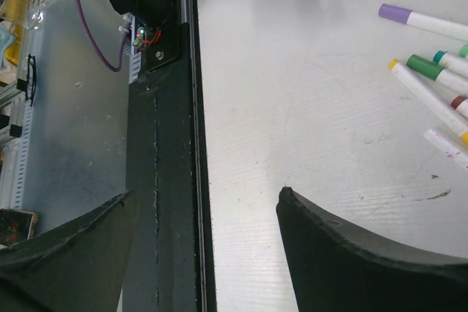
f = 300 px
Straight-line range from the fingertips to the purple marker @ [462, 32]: 0.28m.
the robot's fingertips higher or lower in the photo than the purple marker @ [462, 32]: Lower.
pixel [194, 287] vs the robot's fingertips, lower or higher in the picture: Lower.
